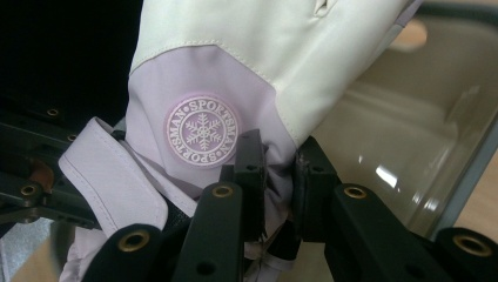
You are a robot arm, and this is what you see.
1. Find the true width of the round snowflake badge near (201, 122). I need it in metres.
about 0.026 m
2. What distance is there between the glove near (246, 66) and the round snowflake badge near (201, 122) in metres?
about 0.026 m
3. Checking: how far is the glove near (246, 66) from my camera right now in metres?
about 0.093 m
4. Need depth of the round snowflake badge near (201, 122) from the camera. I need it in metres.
about 0.095 m
